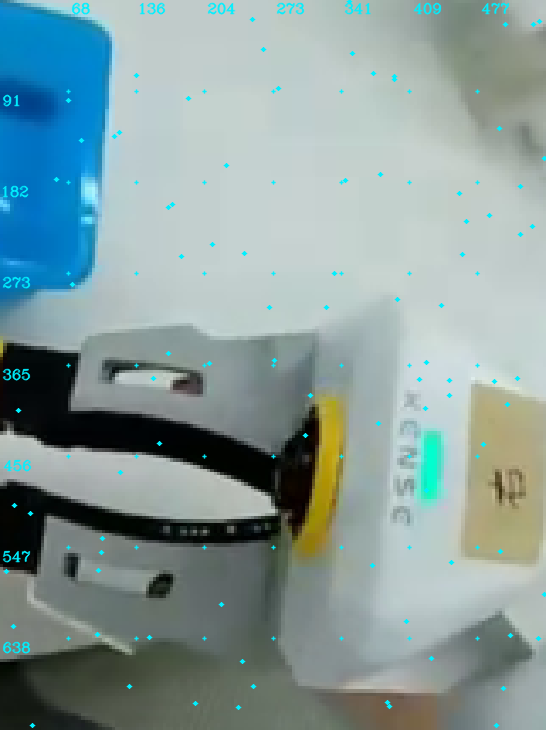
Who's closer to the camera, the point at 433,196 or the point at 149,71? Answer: The nearer one is the point at 149,71.
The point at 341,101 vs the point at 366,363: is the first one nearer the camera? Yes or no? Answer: No
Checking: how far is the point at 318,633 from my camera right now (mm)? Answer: 84 mm from the camera.
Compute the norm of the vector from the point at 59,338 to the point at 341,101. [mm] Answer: About 270 mm, straight-line.
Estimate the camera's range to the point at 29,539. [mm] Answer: 131 mm, roughly.
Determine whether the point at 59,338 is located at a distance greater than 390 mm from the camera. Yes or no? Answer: No
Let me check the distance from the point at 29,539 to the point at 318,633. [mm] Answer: Just about 83 mm.
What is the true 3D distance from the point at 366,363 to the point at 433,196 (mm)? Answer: Estimated: 409 mm.
